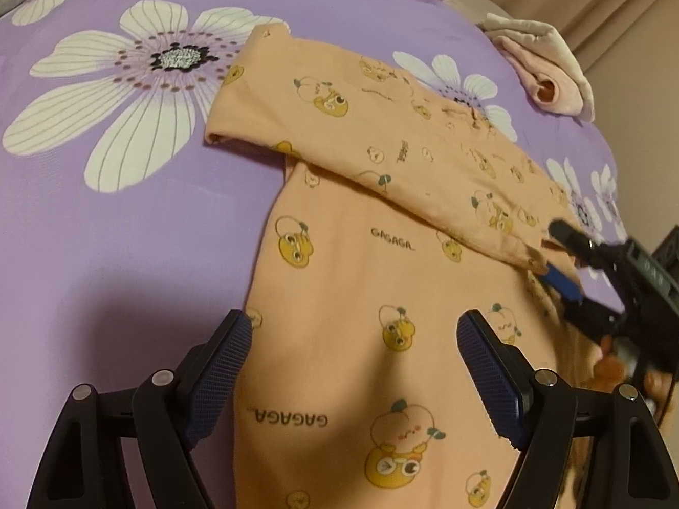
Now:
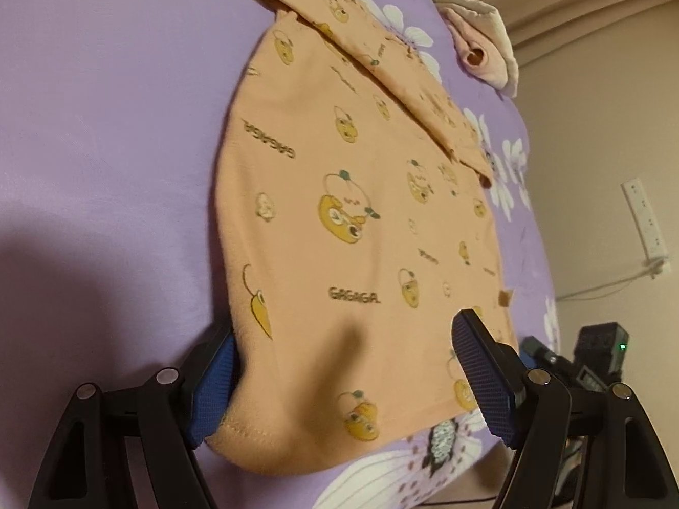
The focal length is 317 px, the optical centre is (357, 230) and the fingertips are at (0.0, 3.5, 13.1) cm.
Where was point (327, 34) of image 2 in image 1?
[354, 180]
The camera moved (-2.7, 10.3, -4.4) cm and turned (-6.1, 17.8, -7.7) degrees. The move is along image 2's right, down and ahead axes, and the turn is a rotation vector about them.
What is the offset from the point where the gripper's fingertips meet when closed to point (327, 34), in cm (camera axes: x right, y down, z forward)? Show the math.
Match in image 1: (354, 180)
Lens distortion: too large to triangulate
Estimated depth ≈ 23.1 cm
Right of the camera ≈ -2.6 cm
Down from the camera ≈ -16.7 cm
From the fingertips = (right, down, depth) - fingertips = (-2.6, -16.7, 23.1) - (0.0, 3.5, 13.1) = (-2.6, -20.2, 10.0) cm
Would the fingertips close on that exact spot? no
